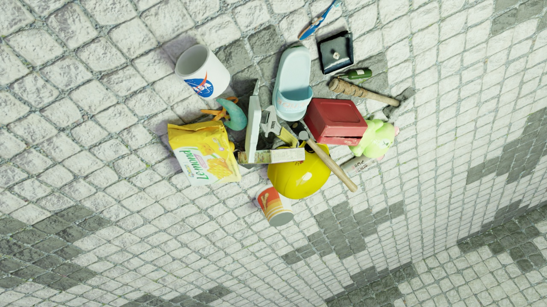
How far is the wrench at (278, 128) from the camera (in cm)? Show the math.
Opposite edges: (267, 107), (295, 147)
Real span across the line of sight ≈ 14.4 cm
Apparent span = sqrt((295 - 267)^2 + (147 - 107)^2) = 49 px
Focal length ≈ 390 px
Depth = focal length * real span / apparent span = 390 * 14.4 / 49 = 114.6 cm
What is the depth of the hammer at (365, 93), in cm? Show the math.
Opposite edges: (329, 83), (414, 94)
Real span across the line of sight ≈ 26.2 cm
Apparent span = sqrt((414 - 329)^2 + (94 - 83)^2) = 86 px
Depth = focal length * real span / apparent span = 390 * 26.2 / 86 = 118.8 cm
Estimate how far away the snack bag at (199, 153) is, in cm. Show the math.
Opposite edges: (170, 146), (234, 146)
Real span across the line of sight ≈ 18.1 cm
Apparent span = 234 - 170 = 64 px
Depth = focal length * real span / apparent span = 390 * 18.1 / 64 = 110.3 cm
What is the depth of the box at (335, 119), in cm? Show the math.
Opposite edges: (304, 121), (365, 121)
Real span across the line of sight ≈ 18.3 cm
Apparent span = 365 - 304 = 61 px
Depth = focal length * real span / apparent span = 390 * 18.3 / 61 = 117.0 cm
